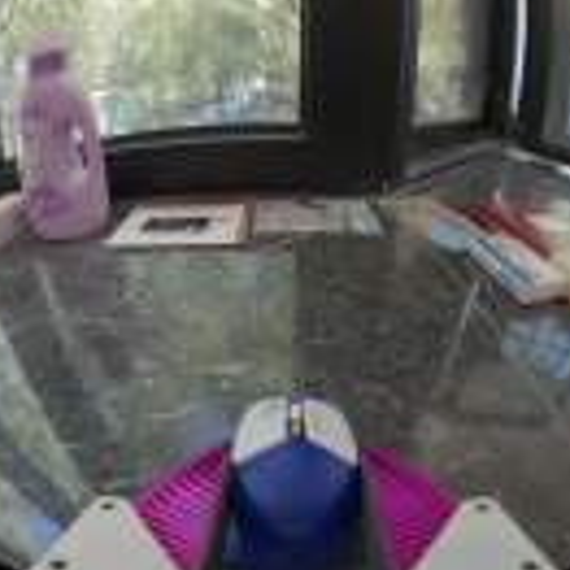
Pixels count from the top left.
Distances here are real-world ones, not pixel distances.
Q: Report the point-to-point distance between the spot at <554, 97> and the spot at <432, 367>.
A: 107cm
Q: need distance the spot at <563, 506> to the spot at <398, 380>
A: 15cm
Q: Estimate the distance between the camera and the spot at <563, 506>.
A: 15cm
